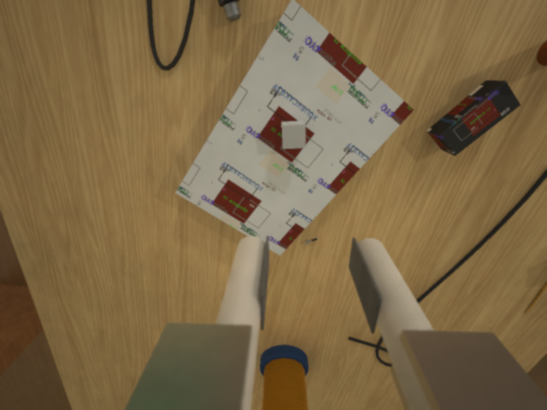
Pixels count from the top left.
(1) I'm wondering how far the spot at pixel (x=540, y=285) is from the spot at pixel (x=483, y=169). Measure in centimeters.
Solution: 24.2 cm.
(2) If I'm looking through this camera, how far away is the box at (x=473, y=116) in centimeters?
Solution: 26.8 cm.
(3) distance the box at (x=473, y=116) and the block at (x=293, y=134)
Measure in centimeters.
Solution: 18.8 cm.
